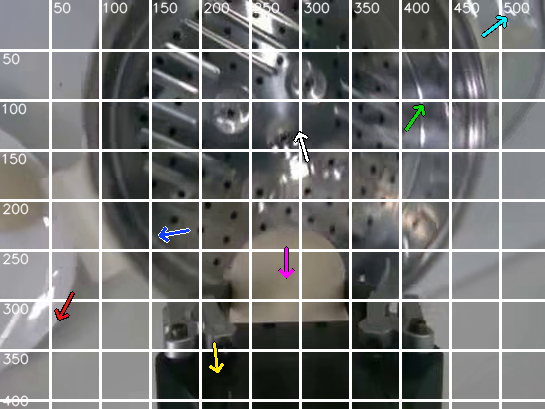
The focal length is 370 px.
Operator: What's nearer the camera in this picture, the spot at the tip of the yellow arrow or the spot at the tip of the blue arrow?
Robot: It's the spot at the tip of the yellow arrow.
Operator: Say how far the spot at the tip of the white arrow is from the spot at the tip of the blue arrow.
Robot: Approximately 147 millimeters.
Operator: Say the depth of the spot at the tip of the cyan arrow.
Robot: It's about 509 millimeters away.
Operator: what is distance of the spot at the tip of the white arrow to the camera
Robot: Maybe 320 millimeters.
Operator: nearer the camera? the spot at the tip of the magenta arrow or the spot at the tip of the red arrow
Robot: I'd say the spot at the tip of the magenta arrow.
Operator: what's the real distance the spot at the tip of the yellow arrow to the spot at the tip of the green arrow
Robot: I get 294 millimeters.
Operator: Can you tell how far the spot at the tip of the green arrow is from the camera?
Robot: It's about 333 millimeters away.
